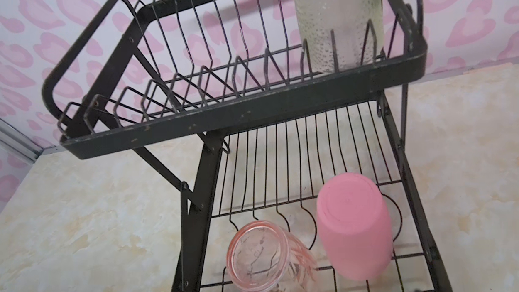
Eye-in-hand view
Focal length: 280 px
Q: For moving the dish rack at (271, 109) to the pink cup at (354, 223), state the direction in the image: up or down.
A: down
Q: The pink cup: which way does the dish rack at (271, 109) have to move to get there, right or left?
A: right
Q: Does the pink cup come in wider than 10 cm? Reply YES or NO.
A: NO
